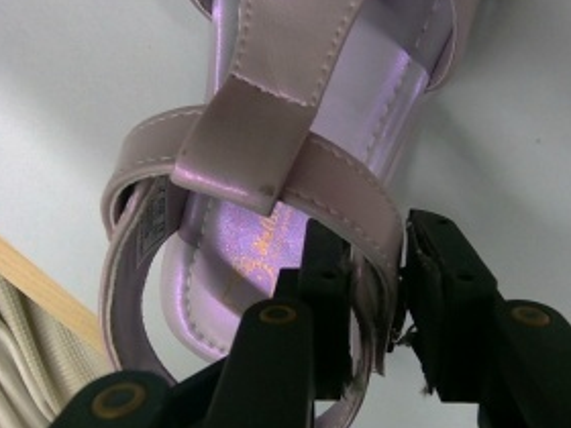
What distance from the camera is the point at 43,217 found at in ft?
0.519

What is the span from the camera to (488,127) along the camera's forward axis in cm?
11.8

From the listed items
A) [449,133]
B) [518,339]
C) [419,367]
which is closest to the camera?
[518,339]

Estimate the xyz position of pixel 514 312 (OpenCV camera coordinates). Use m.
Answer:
(0.036, 0.016, 0.066)

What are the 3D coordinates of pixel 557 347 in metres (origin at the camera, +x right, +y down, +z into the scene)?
(0.038, 0.019, 0.058)

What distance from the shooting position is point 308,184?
0.071 meters

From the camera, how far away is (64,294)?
16.5 cm

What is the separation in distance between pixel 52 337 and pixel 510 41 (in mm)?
194

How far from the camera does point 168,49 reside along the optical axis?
0.134 m

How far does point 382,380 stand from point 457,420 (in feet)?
0.097

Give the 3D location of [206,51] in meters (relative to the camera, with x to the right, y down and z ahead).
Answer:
(-0.022, -0.047, 0.131)

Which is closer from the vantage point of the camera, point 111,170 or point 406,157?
point 406,157

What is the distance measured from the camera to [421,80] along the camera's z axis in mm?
97

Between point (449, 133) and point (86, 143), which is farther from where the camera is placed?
point (86, 143)

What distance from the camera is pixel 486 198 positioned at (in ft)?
0.404

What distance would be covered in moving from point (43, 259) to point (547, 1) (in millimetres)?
175

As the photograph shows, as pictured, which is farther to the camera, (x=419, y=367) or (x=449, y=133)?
(x=419, y=367)

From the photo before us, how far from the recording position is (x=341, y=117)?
0.103 meters

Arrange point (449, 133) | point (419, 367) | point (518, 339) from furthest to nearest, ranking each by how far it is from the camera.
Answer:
point (419, 367) > point (449, 133) > point (518, 339)

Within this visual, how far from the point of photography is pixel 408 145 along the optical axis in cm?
12.2

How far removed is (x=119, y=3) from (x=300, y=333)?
0.114 m

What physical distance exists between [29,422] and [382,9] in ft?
0.699

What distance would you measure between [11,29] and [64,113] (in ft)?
0.091
